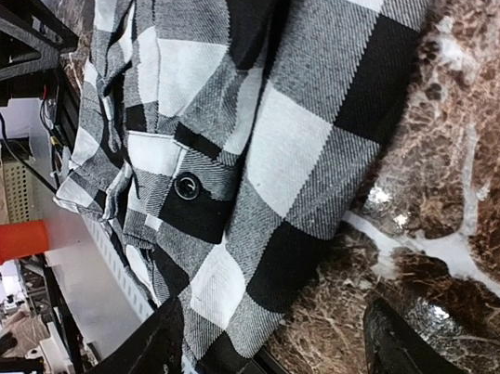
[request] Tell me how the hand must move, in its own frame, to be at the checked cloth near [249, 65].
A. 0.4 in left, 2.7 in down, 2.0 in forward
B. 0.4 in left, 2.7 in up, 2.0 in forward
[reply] B
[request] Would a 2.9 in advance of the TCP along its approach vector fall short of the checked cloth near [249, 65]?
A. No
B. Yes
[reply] A
